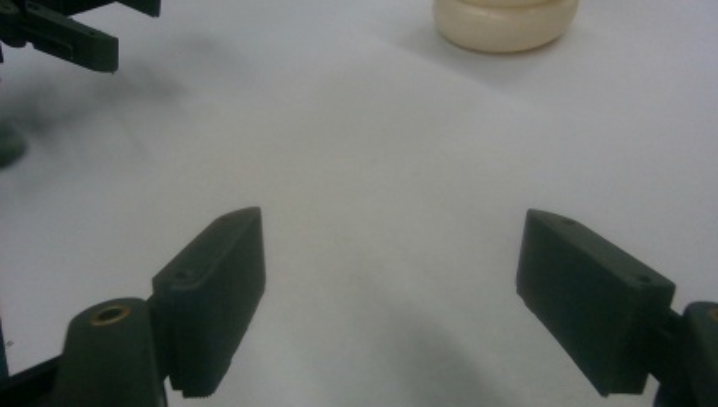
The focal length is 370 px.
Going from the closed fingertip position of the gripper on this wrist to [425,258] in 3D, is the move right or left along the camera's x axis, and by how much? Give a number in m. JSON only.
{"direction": "right", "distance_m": 0.022}

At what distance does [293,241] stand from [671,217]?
6.90 inches

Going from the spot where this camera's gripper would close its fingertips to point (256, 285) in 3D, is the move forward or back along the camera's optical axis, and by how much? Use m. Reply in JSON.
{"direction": "back", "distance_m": 0.022}

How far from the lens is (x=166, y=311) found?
0.06 meters

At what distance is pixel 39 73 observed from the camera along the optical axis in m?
0.33

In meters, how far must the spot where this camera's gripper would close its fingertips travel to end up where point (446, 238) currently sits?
0.07

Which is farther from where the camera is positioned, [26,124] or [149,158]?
[26,124]

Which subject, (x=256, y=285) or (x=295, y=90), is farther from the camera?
(x=295, y=90)

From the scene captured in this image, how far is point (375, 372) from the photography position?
0.14 metres

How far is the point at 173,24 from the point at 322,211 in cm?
30.1

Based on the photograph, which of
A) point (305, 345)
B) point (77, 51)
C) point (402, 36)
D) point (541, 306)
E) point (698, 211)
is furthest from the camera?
point (402, 36)

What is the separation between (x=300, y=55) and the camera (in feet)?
0.98

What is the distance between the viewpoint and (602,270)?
0.234 feet

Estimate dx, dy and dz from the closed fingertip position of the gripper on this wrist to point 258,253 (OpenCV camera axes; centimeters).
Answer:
(-3.4, 0.6, -2.0)

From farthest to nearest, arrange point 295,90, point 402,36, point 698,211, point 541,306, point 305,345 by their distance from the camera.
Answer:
point 402,36
point 295,90
point 698,211
point 305,345
point 541,306

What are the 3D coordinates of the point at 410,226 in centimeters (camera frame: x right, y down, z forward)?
(2.5, 1.1, 17.9)

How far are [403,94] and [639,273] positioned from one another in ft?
0.66

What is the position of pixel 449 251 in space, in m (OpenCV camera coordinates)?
(0.042, 0.022, 0.168)

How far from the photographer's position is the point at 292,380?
0.455ft

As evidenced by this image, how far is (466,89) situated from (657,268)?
5.87 inches

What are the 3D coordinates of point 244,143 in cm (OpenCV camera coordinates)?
(-7.2, -3.8, 23.4)

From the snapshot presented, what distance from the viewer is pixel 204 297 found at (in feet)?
0.21

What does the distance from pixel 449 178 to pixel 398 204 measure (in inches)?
1.25

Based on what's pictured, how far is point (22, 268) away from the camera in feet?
0.62

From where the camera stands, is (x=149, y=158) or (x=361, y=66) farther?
(x=361, y=66)

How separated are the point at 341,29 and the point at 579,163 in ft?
0.74

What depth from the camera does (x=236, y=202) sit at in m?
0.20
